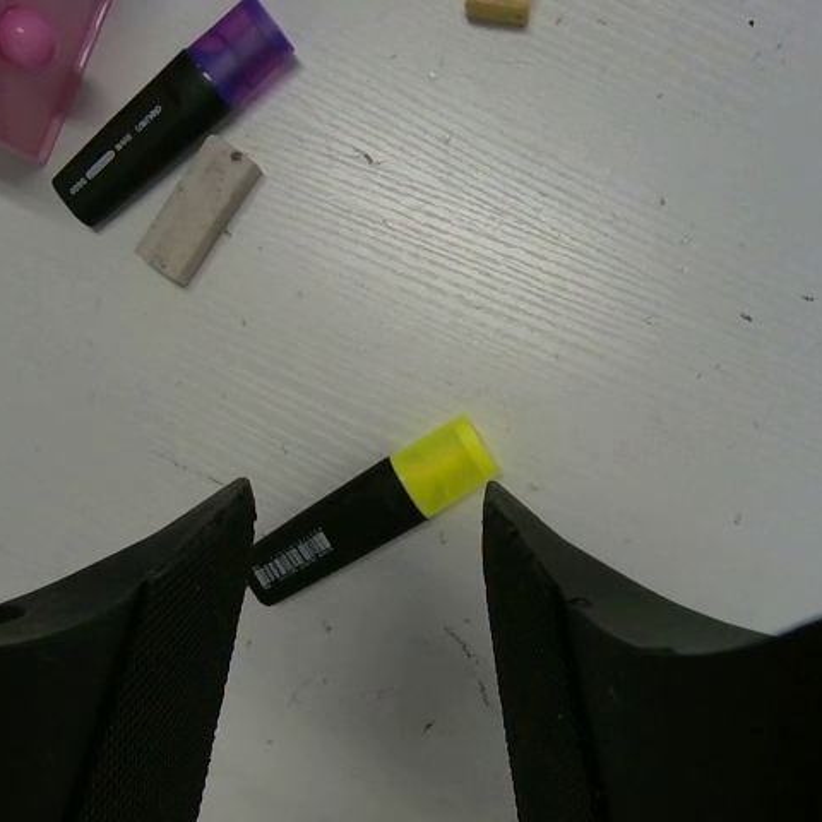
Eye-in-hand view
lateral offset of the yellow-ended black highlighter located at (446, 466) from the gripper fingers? 2.5 centimetres to the right.
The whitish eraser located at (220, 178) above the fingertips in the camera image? Yes.
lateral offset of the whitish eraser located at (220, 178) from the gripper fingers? 5.9 centimetres to the left.
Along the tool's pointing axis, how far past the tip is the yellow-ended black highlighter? 5.9 centimetres.
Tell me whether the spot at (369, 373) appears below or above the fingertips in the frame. Above.
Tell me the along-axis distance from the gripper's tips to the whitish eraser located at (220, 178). 14.4 centimetres.
